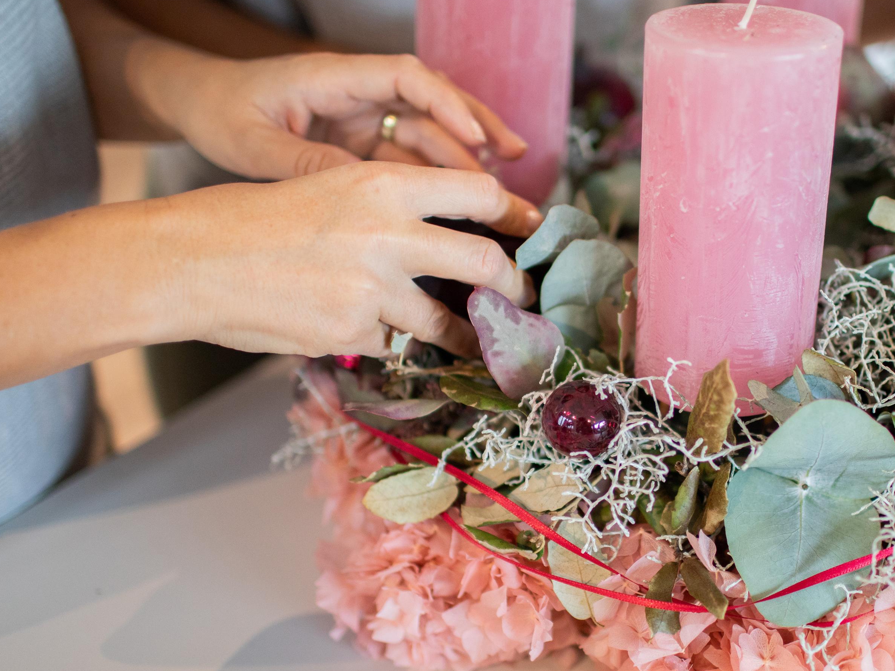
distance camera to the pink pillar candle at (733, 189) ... 40.8 centimeters
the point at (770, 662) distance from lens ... 42.4 centimeters
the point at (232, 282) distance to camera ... 42.1 centimeters
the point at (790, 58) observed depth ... 38.6 centimeters
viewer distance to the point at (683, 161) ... 41.0 centimeters
